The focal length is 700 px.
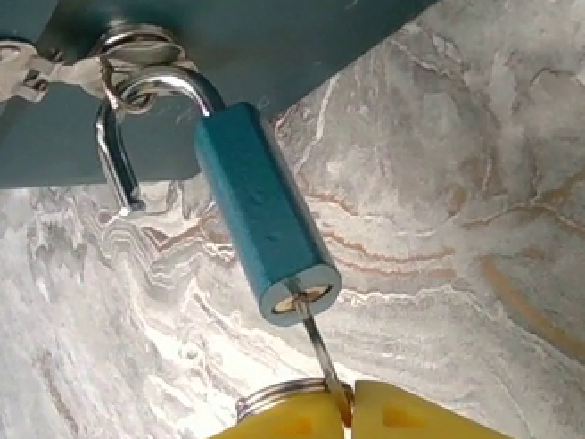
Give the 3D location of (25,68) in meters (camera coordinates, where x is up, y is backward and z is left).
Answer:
(0.023, -0.105, 0.040)

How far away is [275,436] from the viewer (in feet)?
0.262

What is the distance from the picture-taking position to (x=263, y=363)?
0.566ft

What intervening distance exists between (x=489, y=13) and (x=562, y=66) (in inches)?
0.65

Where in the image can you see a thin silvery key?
[321, 348]

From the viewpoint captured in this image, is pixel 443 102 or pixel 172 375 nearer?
pixel 443 102

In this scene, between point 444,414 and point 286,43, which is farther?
point 286,43

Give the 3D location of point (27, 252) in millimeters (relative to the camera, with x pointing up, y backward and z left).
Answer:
(-17, -380, 139)

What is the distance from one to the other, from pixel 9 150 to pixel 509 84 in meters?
0.101

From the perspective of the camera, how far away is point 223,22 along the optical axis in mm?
109

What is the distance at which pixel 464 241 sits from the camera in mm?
113

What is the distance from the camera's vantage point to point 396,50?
123 millimetres

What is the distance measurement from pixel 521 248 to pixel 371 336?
42mm

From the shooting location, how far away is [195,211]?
0.199m

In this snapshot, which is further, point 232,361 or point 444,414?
point 232,361

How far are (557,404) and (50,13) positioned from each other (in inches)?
3.53

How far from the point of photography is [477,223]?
0.361ft

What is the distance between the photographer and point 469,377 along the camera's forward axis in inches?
4.49
